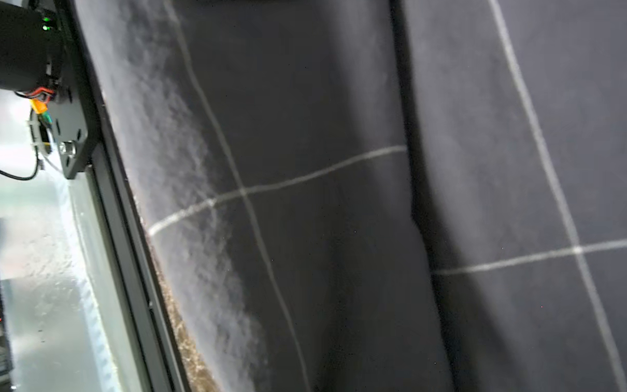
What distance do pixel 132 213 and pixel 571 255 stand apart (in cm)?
24.4

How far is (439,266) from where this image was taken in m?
0.099

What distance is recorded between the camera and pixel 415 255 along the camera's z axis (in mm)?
96

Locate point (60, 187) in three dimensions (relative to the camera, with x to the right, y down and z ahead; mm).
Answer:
(-249, -8, 326)

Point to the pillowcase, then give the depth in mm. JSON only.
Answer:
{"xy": [604, 103], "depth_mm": 72}

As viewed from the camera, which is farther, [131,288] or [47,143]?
[47,143]

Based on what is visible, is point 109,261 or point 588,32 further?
point 109,261

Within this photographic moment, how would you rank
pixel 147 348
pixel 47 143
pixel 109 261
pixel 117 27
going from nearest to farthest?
pixel 117 27
pixel 147 348
pixel 109 261
pixel 47 143

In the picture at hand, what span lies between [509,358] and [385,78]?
7.3cm

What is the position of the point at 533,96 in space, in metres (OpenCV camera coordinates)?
(0.047, -0.020, 0.078)

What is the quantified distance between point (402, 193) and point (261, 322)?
0.048 m

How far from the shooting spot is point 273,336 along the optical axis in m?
0.077

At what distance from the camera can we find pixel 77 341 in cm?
32.5

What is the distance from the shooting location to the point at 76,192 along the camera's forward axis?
29.7 centimetres

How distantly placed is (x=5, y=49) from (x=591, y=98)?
1.128ft

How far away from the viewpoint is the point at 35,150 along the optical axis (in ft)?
1.165

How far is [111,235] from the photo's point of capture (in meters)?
0.264

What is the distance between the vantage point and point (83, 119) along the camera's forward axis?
0.830 feet
